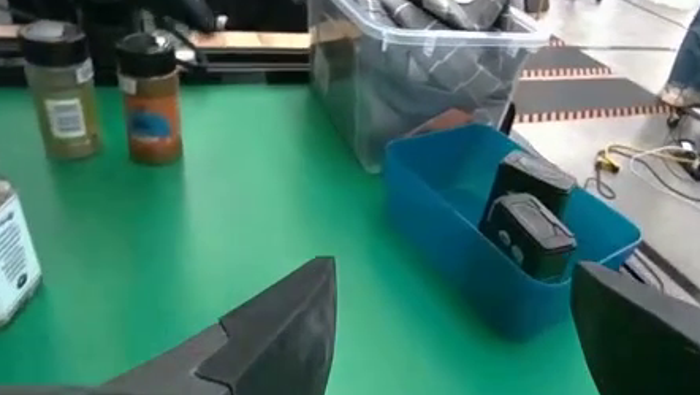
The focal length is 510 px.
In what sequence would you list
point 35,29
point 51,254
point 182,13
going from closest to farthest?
point 182,13
point 51,254
point 35,29

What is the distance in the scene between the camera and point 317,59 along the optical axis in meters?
0.59

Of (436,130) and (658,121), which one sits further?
(658,121)

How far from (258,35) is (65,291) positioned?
0.50 metres

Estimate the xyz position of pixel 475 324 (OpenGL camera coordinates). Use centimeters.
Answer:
(9.1, -9.1, -36.3)

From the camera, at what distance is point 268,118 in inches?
22.57

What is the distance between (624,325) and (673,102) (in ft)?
10.97

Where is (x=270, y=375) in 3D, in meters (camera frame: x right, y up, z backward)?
(-0.011, -0.024, -0.072)

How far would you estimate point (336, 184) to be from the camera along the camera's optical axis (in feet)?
1.59

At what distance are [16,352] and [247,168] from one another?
230 millimetres

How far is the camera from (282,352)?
77 millimetres

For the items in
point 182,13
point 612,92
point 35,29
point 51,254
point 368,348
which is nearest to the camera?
point 182,13

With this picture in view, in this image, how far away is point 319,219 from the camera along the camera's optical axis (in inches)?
17.36

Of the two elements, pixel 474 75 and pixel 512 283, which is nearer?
pixel 512 283

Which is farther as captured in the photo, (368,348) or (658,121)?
(658,121)

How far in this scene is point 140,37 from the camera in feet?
1.43

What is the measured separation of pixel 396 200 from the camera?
0.43 metres

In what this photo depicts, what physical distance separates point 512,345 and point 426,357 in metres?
0.07

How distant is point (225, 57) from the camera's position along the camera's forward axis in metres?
0.66

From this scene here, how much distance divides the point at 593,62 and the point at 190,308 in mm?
3643

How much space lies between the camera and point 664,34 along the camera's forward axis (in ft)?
13.73

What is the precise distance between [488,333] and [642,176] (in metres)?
2.25

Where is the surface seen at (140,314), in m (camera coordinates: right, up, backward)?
(-0.131, -0.074, -0.343)
